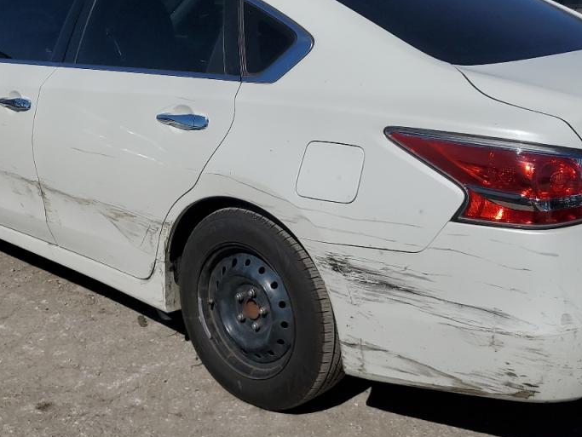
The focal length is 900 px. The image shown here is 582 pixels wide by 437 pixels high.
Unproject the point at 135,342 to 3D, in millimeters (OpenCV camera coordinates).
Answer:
(-683, 543, 3967)

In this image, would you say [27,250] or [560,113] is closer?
[560,113]

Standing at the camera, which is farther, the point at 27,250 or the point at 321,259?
the point at 27,250

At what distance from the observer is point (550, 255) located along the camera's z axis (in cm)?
254

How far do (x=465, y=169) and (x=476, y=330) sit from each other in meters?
0.48

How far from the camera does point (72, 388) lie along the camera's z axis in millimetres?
3566

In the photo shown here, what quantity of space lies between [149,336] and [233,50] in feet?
4.65

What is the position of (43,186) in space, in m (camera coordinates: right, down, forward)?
(-1.09, -0.14, 3.94)

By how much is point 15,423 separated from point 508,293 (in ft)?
6.09

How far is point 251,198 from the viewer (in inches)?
120

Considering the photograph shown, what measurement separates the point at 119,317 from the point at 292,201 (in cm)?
160

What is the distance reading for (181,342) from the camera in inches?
156

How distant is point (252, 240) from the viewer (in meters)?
3.10

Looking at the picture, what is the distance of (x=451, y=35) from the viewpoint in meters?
3.16

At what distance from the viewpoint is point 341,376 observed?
3.15 metres

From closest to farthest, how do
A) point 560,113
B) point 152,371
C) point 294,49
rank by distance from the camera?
point 560,113 < point 294,49 < point 152,371

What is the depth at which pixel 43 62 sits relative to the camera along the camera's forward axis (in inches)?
159

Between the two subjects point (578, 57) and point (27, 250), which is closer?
point (578, 57)

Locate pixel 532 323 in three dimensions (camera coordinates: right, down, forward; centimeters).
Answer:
(69, 30, 259)

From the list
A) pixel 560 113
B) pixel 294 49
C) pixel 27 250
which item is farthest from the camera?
pixel 27 250

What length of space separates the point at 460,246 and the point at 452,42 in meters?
0.84

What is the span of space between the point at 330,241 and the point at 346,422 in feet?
2.71

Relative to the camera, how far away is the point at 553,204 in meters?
2.55
